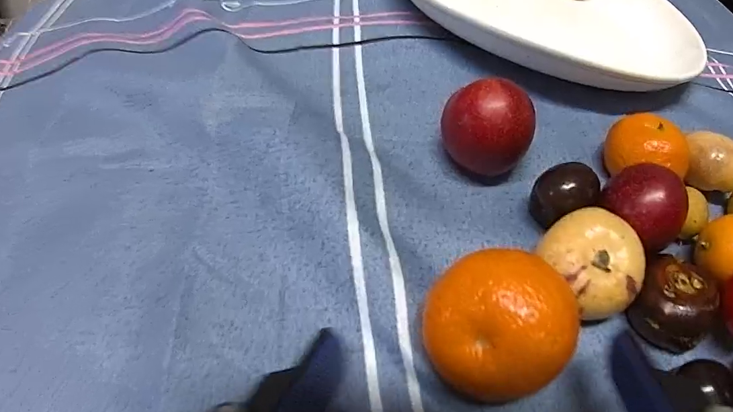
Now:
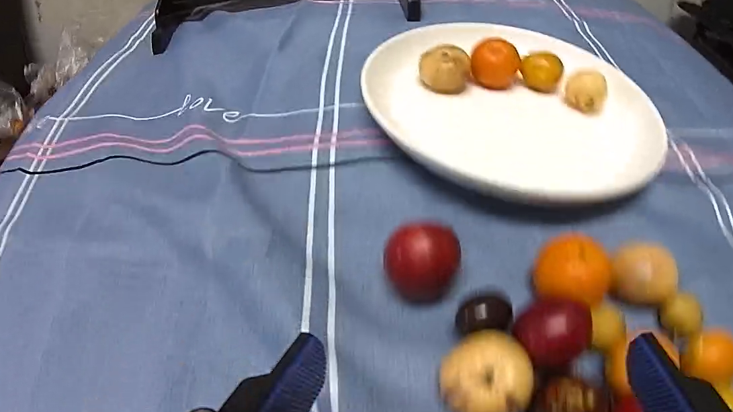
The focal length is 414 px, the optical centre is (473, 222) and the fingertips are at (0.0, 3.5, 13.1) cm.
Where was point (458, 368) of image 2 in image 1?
[565, 246]
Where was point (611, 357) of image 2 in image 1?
[704, 241]
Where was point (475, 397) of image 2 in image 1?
[592, 278]
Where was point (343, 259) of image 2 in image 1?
[384, 136]
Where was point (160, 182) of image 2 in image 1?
[151, 70]
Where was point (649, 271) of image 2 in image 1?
[723, 156]
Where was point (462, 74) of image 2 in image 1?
out of view
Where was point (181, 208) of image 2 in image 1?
[177, 90]
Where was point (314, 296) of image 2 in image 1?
[355, 173]
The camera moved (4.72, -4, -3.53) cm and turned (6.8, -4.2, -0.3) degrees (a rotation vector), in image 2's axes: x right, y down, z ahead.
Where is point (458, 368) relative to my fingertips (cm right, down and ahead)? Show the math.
Same point in image 1: (565, 246)
Lens distortion: small
Without the rotation = (565, 246) rotated by (-6.8, 4.2, 0.3) degrees = (599, 297)
Parallax in x = 599 - 458 = 141 px
Pixels from centre = 599 - 473 = 126 px
Depth = (focal length · move right - pixels from centre · move ahead) / parallax = (414 · 4.72 - 126 · (-3.53)) / 141 = (1954.08 - (-444.78)) / 141 = 2398.86 / 141 = 17.0 cm
Right of the camera ≈ -0.7 cm
Down from the camera ≈ 6.3 cm
Offset = (right, down, depth) - fingertips = (-0.7, 6.3, 17.0) - (0.0, 3.5, 13.1) = (-0.7, 2.8, 3.9) cm
Is that point where the fingertips would close? no
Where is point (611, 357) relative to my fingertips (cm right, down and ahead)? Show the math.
Same point in image 1: (704, 241)
Lens distortion: too large to triangulate
Estimated depth ≈ 18.8 cm
Right of the camera ≈ 6.8 cm
Down from the camera ≈ 6.7 cm
Offset = (right, down, depth) - fingertips = (6.8, 6.7, 18.8) - (0.0, 3.5, 13.1) = (6.8, 3.2, 5.7) cm
Is that point where the fingertips would close? no
